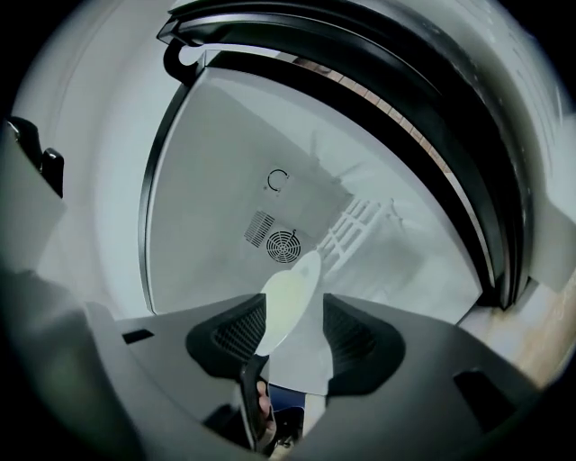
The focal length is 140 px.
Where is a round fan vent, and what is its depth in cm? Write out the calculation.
Pixel: (283, 245)
Edges: (266, 247), (300, 247)
Span in pixels = 300 - 266 = 34 px
Physical span ≈ 7.7 cm
Depth = focal length * physical span / span in pixels = 140 * 7.7 / 34 = 31.7 cm
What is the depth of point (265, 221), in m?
0.305
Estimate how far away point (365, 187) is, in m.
0.129
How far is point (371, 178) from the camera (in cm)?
10.1
